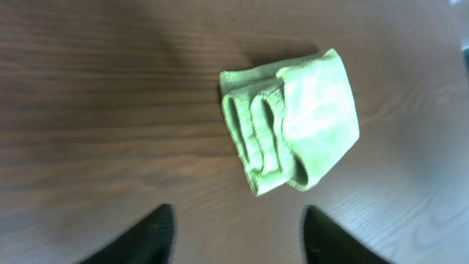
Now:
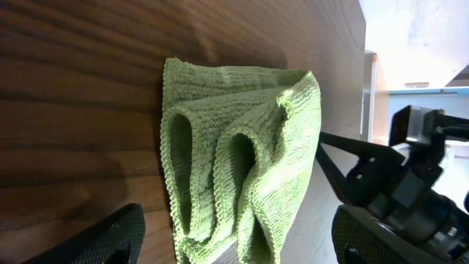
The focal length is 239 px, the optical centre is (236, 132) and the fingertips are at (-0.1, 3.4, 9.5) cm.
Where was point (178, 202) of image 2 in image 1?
[241, 148]
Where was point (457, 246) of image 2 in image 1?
out of view
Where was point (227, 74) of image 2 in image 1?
[259, 71]
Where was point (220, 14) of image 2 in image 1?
[249, 37]
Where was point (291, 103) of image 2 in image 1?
[286, 74]
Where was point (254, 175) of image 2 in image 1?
[274, 121]
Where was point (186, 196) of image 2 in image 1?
[243, 141]
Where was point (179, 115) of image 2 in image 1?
[230, 98]
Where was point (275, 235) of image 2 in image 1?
[312, 166]
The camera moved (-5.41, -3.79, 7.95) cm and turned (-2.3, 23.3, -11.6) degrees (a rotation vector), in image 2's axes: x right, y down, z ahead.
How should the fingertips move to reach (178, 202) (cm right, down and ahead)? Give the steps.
Match in image 1: (241, 148)
Lens distortion: small
Corrected for the turn = (241, 148) rotated by (2.3, -23.3, 11.6) degrees = (137, 129)
Disparity in y = 129 − 202 = -73 px
Pixels from centre = 129 − 132 = -3 px
Depth = (focal length × move down − pixels from centre × move ahead) / disparity = (239 × (-3.79) − (-3) × 7.95) / (-73) = (-905.81 − (-23.85)) / (-73) = -881.96 / (-73) = 12.1 cm
Right of the camera = (x − centre x) × depth / focal length = (178 − 236) × 12.1 / 239 = -2.9 cm
Down from the camera = (y − centre y) × depth / focal length = (202 − 132) × 12.1 / 239 = 3.5 cm
Offset = (right, down, depth) − fingertips = (-2.9, 3.5, 12.1) − (-0.1, 3.4, 9.5) = (-2.8, 0.1, 2.6) cm
Would closing now pinch that exact spot? no
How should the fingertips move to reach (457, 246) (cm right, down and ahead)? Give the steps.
Match in image 1: out of view, so can't triangulate
Depth ≈ 19.9 cm
Right of the camera ≈ 18.7 cm
Down from the camera ≈ 9.6 cm
Offset = (right, down, depth) − fingertips = (18.7, 9.6, 19.9) − (-0.1, 3.4, 9.5) = (18.8, 6.2, 10.4) cm
Would closing now pinch that exact spot? no
